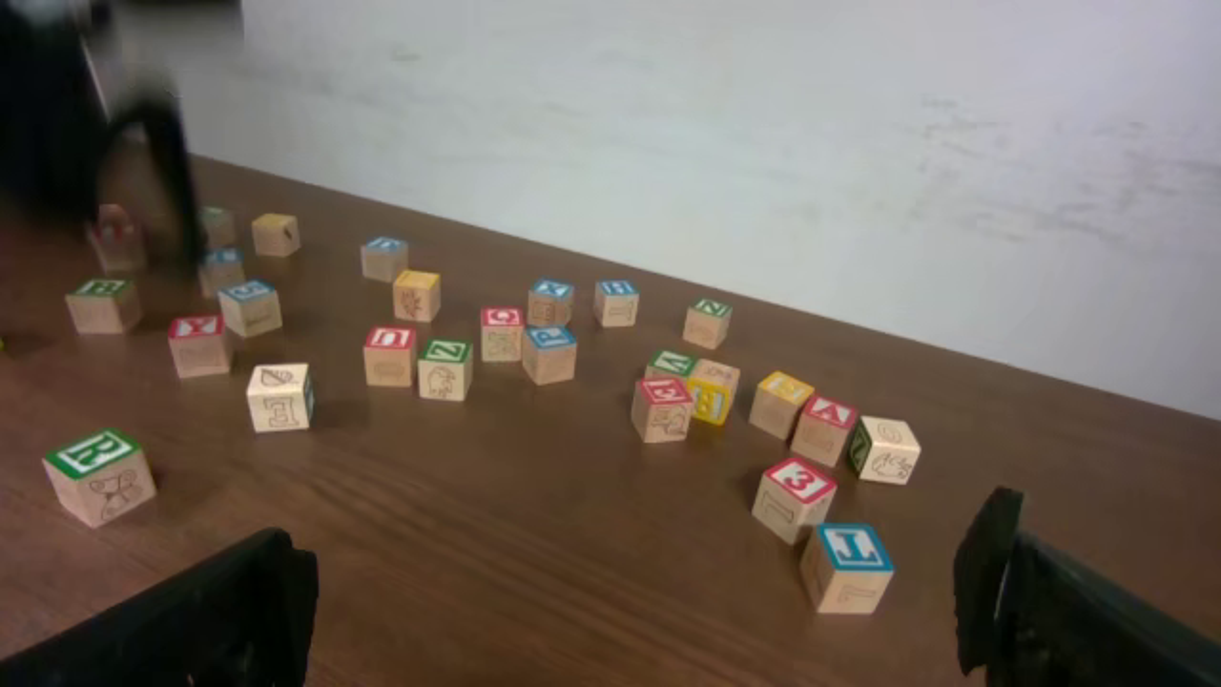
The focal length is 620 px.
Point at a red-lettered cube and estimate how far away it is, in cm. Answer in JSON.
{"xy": [662, 407], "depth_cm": 39.2}
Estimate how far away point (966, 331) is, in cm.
56.3
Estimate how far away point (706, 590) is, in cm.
30.6
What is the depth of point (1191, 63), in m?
0.43
